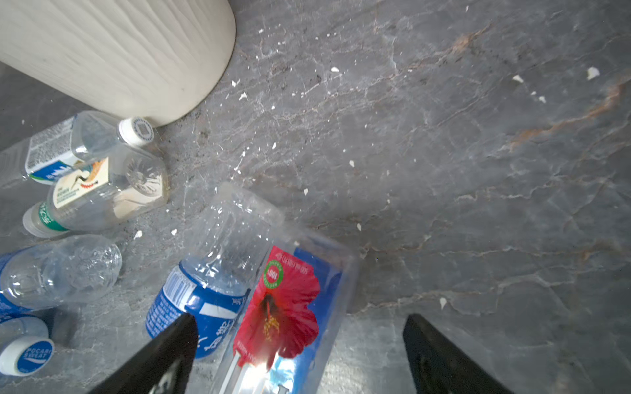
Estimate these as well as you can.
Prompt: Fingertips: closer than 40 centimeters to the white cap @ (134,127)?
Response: yes

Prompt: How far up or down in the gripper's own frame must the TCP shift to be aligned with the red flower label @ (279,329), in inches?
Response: down 1.4

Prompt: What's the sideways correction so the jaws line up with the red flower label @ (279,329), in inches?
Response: left 0.5

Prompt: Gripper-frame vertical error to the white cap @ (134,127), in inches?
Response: up 1.6

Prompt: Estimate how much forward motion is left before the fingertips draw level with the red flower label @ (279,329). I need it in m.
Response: 0.021

